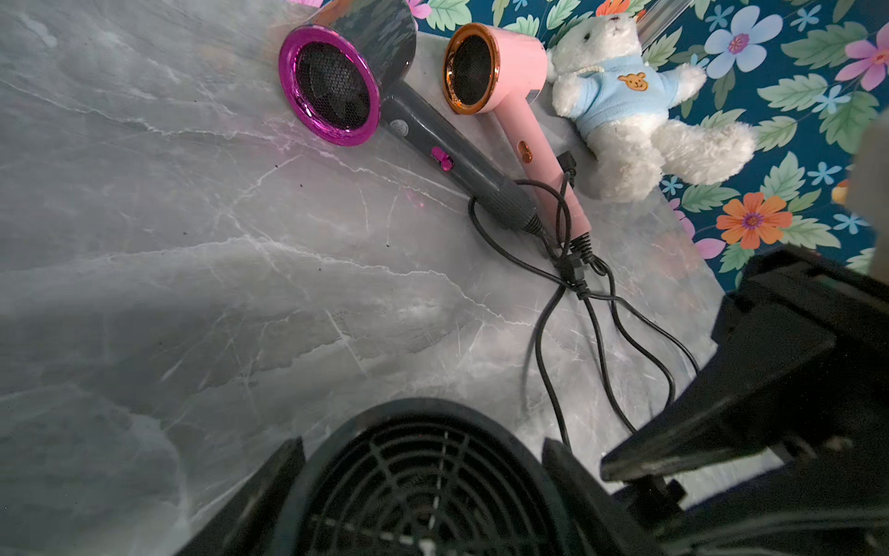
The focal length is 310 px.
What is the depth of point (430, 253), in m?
0.26
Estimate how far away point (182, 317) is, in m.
0.17
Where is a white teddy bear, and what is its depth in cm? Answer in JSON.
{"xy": [616, 97], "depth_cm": 42.4}
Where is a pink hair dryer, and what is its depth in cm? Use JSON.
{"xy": [495, 60], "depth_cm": 30.1}
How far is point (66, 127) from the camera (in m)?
0.17
